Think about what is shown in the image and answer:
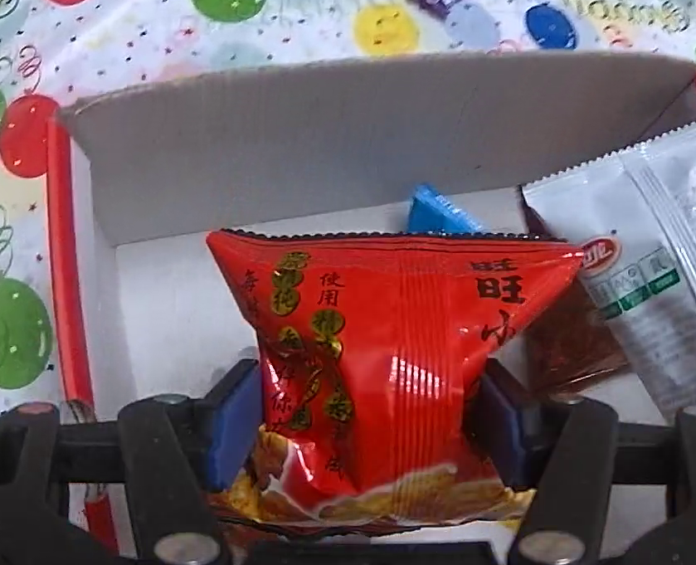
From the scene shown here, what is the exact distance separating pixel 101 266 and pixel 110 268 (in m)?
0.018

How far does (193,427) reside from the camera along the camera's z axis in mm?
108

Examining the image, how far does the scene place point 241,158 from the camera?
23.7 cm

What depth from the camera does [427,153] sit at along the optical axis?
10.54 inches

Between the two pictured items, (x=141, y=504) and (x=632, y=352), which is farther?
(x=632, y=352)

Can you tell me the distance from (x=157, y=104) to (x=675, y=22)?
41.0cm

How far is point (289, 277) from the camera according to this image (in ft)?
0.488

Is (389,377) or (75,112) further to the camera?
(75,112)

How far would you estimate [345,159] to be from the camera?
0.845 feet

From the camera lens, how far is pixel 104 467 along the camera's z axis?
0.093m

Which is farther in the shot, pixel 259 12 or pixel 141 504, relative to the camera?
pixel 259 12

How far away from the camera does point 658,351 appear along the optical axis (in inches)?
7.21

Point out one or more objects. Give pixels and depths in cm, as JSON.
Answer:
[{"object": "red snack bag", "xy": [394, 352], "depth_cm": 13.4}, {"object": "open box", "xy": [369, 119], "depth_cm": 23.5}]

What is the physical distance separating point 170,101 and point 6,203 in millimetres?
138

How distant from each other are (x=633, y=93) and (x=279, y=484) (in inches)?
9.20

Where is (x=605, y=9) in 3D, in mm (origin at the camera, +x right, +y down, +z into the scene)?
(188, -196, 391)

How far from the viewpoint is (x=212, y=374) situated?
26.9 centimetres

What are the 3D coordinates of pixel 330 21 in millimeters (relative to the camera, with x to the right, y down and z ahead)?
(-11, -154, 343)
